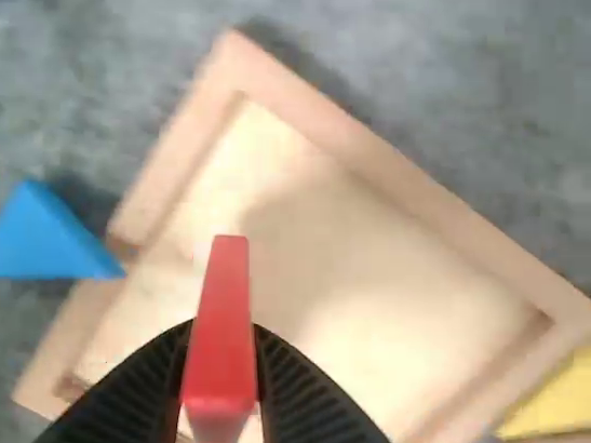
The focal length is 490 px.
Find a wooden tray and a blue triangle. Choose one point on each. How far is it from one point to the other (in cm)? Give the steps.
Wooden tray: at (171, 142), depth ≈ 11.5 cm
Blue triangle: at (35, 239), depth ≈ 11.8 cm
Gap across the image ≈ 4.1 cm
Depth gap = 11.8 - 11.5 = 0.3 cm
Distance = √(gap across the image² + depth gap²) = √(4.1² + 0.3²) = 4.1 cm
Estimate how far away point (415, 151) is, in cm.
12.4
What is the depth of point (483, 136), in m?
0.122
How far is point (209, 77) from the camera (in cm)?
11.0
